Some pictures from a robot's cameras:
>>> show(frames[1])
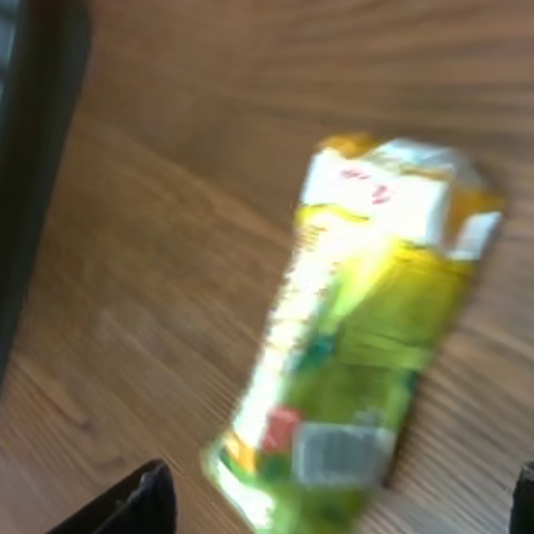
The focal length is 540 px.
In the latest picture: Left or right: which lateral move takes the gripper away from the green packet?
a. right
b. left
b
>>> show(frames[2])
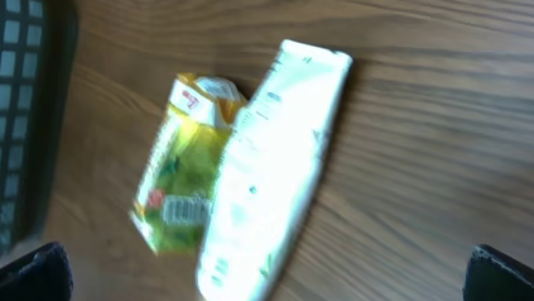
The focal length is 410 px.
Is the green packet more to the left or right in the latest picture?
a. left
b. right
a
